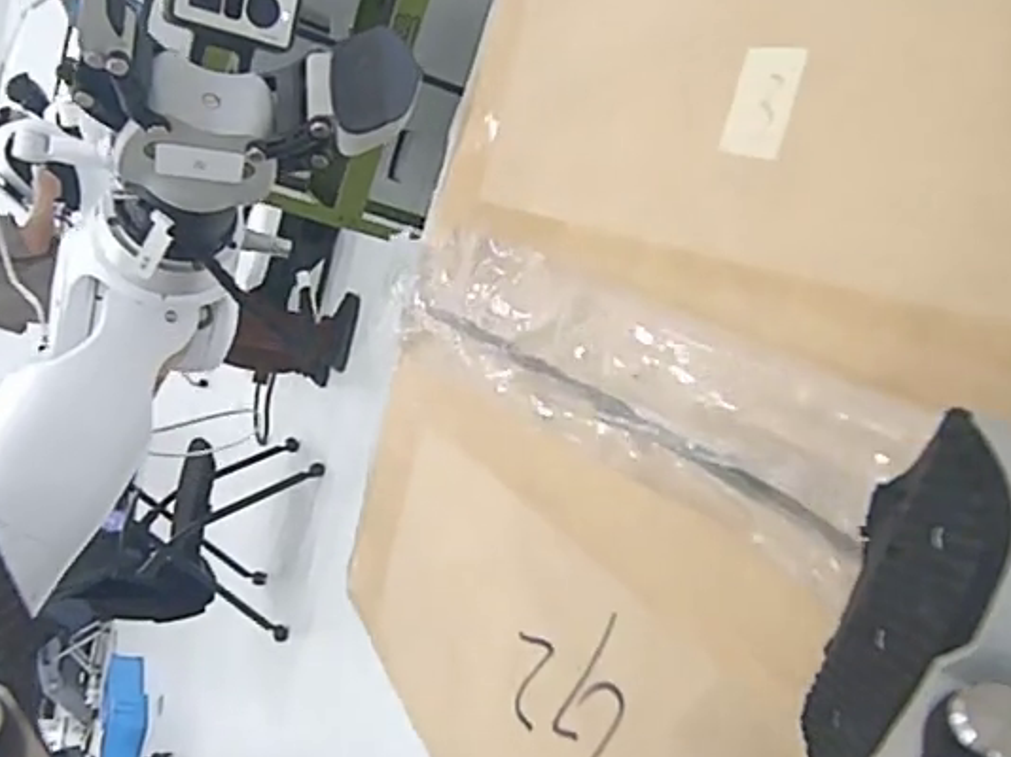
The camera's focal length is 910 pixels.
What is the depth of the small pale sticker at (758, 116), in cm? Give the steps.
True span ≈ 2.2 cm
Edge pixels: (747, 157), (779, 48)
Apparent span = √((779 - 747)² + (157 - 48)²) = 114 px
Depth = focal length × true span / apparent span = 910 × 2.2 / 114 = 17.6 cm
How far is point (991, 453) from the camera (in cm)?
9.0
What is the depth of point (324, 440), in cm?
295.2
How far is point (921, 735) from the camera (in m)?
0.07
